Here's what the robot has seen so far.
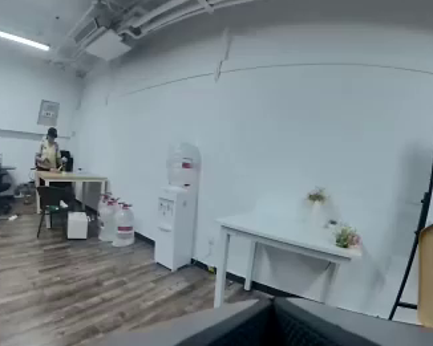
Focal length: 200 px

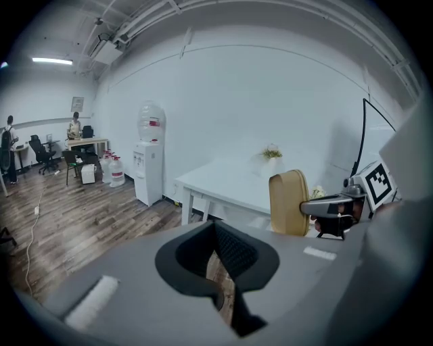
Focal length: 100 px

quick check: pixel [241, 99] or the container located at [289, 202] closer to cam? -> container located at [289, 202]
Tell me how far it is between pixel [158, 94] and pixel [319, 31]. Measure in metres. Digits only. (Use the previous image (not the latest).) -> 2.11
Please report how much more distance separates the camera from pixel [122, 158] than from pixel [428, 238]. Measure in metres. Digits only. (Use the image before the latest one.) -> 2.99
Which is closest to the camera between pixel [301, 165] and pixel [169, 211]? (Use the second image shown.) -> pixel [301, 165]
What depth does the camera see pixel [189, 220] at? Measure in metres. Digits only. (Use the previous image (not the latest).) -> 2.13
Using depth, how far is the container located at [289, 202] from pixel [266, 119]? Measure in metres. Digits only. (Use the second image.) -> 0.90
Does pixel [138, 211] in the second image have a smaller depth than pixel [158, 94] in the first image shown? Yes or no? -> yes
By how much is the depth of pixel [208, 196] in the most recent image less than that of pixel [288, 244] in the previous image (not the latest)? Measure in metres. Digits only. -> 0.48
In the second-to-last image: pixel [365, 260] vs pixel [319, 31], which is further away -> pixel [319, 31]
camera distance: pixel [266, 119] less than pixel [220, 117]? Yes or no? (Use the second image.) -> yes
